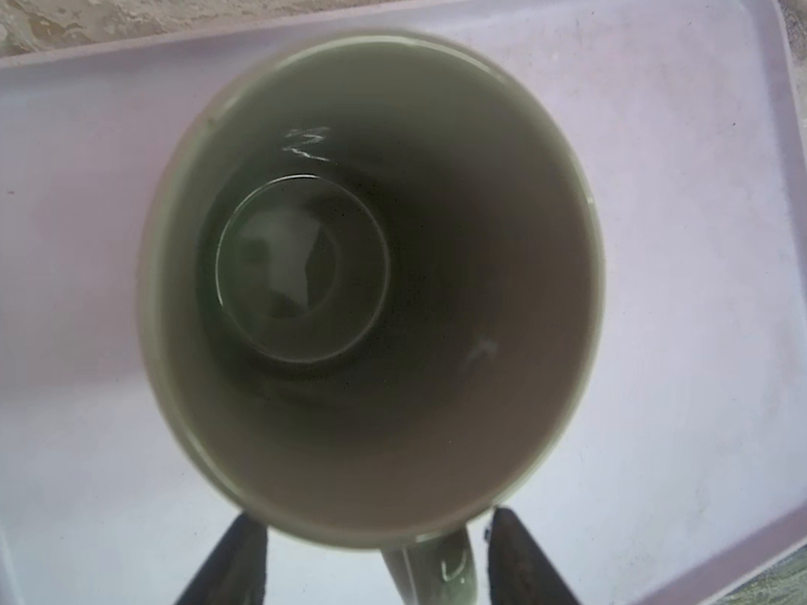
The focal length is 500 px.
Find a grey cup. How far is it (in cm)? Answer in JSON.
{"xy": [371, 247], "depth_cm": 19.1}
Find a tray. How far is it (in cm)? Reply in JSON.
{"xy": [698, 473], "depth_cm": 24.5}
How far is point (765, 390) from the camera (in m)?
0.257
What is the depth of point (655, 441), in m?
0.238
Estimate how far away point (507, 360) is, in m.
0.111
